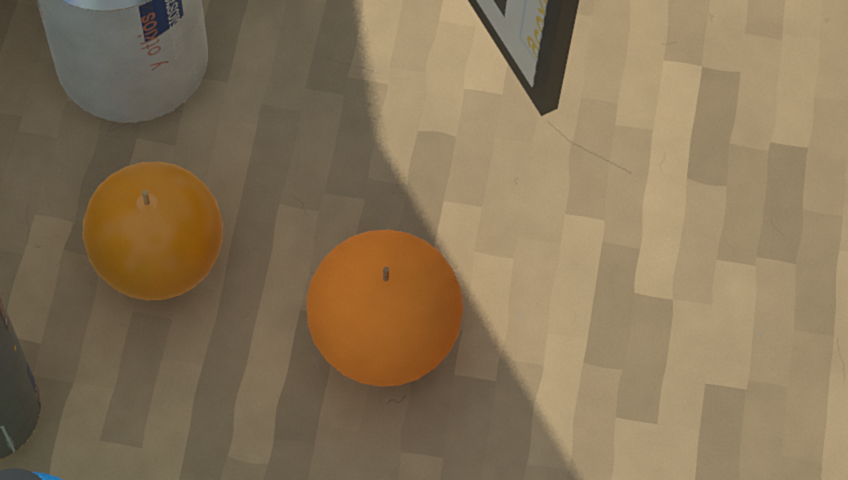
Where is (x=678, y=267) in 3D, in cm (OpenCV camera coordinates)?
(12.0, 1.3, 91.0)

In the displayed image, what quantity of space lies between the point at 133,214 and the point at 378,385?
131mm

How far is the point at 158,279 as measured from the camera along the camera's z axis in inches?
33.66

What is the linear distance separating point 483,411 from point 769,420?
13.0 centimetres

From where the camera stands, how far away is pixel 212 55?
950 millimetres

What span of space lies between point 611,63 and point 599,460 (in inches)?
8.11

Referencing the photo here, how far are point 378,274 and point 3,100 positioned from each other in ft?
0.740

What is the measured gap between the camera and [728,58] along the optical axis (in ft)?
3.148

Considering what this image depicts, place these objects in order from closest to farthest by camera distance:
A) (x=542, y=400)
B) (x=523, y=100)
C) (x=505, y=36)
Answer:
(x=505, y=36), (x=542, y=400), (x=523, y=100)

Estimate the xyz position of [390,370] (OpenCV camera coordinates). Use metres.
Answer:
(-0.015, 0.057, 0.840)

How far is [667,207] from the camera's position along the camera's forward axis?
92.4cm

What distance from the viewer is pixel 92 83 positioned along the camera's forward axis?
0.898 meters

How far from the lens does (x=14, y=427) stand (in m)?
0.836

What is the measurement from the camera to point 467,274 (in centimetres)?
90.5

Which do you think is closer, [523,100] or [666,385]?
[666,385]

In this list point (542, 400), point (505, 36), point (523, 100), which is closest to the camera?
point (505, 36)

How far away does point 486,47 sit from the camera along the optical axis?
0.957 m

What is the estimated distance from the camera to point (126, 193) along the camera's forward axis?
85.4 cm

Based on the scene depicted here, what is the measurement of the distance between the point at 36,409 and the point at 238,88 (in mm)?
190

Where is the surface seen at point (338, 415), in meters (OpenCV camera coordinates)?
(-0.039, 0.079, 0.874)

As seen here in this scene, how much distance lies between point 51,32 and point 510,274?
0.238 meters

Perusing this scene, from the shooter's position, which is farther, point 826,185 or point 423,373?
point 826,185
